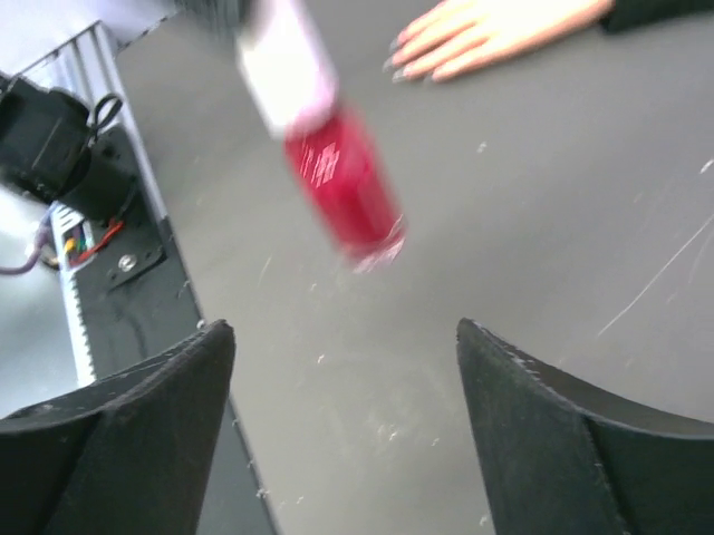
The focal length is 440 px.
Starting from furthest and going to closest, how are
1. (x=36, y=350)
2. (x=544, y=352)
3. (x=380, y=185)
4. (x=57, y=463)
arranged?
(x=36, y=350) → (x=544, y=352) → (x=380, y=185) → (x=57, y=463)

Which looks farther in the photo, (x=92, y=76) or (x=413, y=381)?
(x=92, y=76)

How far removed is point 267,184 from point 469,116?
7.70 inches

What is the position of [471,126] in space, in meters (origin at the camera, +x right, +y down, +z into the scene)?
(0.100, -0.126, 0.379)

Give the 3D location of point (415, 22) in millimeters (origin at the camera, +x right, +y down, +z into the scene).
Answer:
(56, -235, 410)

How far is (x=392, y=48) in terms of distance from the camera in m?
0.43

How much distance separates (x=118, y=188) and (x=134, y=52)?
0.785 ft

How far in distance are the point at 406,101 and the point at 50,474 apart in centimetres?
40.2

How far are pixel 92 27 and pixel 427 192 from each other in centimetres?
55.0

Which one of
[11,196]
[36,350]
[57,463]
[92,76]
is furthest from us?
[92,76]

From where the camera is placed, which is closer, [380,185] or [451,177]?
[380,185]

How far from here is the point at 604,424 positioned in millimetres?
66

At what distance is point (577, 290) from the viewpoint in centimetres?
31.1

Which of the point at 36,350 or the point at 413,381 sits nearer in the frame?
the point at 413,381

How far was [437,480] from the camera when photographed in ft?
0.96

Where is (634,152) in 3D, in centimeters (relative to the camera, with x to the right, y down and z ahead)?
(21.3, -9.2, 33.2)

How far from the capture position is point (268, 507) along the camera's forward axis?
12.57 inches

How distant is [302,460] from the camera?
32.4 centimetres

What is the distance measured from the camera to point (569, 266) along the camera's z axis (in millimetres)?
318

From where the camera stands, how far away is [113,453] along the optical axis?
78 millimetres

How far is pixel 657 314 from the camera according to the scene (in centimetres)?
29.1

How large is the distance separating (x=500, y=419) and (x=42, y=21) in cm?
74.0

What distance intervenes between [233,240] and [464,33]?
279 millimetres
